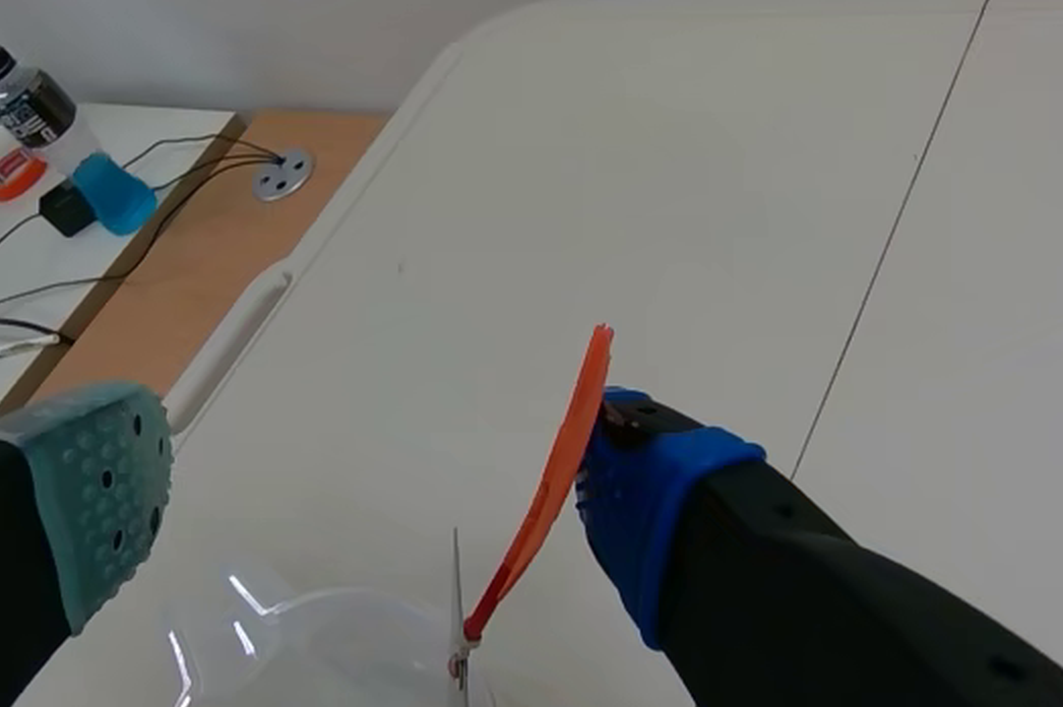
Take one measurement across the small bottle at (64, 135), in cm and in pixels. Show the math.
Physical size ≈ 5.9 cm
Endpoints: (42, 158), (82, 117)
Size in pixels = sqrt((82 - 42)^2 + (158 - 117)^2) = 57 px
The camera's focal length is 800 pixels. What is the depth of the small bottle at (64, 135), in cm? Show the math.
Distance = focal length * physical size / size in pixels = 800 * 5.9 / 57 = 82.8 cm
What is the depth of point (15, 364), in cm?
83.4
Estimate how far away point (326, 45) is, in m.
0.796
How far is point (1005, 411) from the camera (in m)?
0.248
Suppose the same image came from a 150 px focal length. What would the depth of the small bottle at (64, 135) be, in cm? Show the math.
Distance = focal length * physical size / size in pixels = 150 * 5.9 / 57 = 15.5 cm
